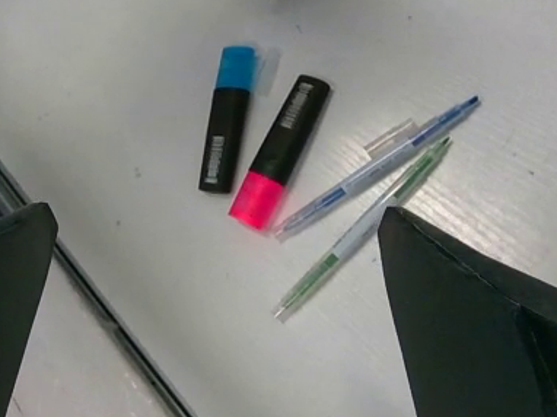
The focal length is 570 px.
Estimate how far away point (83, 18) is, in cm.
52.3
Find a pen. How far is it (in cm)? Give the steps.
Position in the image: (413, 178)
Edges: (276, 317), (448, 141)
Apparent size = √((448 - 276)² + (317 - 141)²) = 246 px
Real size ≈ 14.5 cm
Depth = focal length × real size / apparent size = 570 × 14.5 / 246 = 33.6 cm
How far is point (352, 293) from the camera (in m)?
0.327
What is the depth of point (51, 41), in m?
0.537
